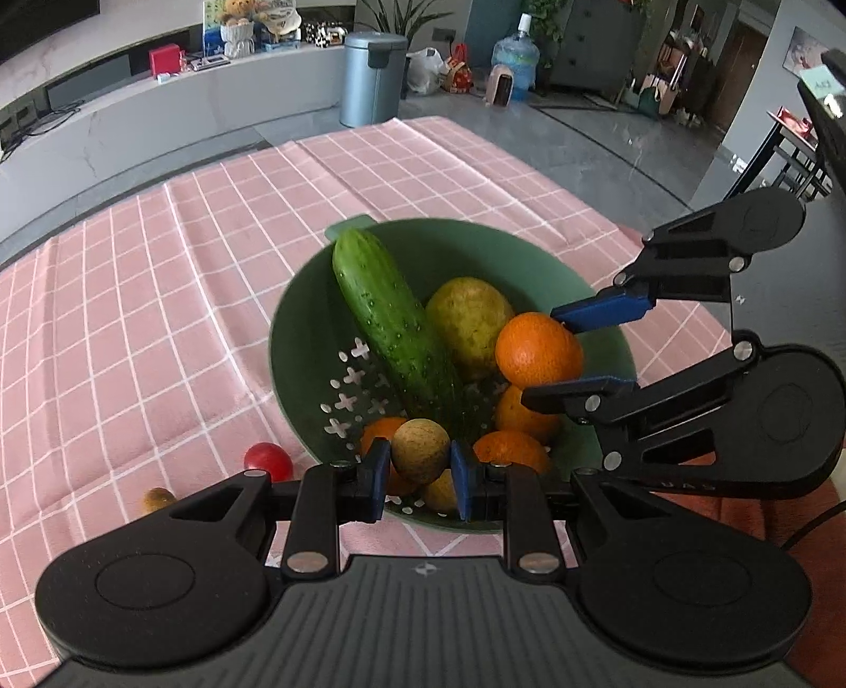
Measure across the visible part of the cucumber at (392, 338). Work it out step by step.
Actual size ≈ 3.3 cm
Edge pixels: (373, 350), (427, 319)
Size in pixels = √((427 − 373)² + (350 − 319)²) = 62 px
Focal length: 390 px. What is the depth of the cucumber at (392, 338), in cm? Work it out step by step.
Depth = focal length × actual size ÷ size in pixels = 390 × 3.3 ÷ 62 = 20.8 cm
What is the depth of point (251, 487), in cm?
9.1
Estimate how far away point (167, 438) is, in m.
0.209
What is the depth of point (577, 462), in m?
0.198
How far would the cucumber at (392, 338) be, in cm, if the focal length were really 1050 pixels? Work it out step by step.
Depth = focal length × actual size ÷ size in pixels = 1050 × 3.3 ÷ 62 = 55.9 cm
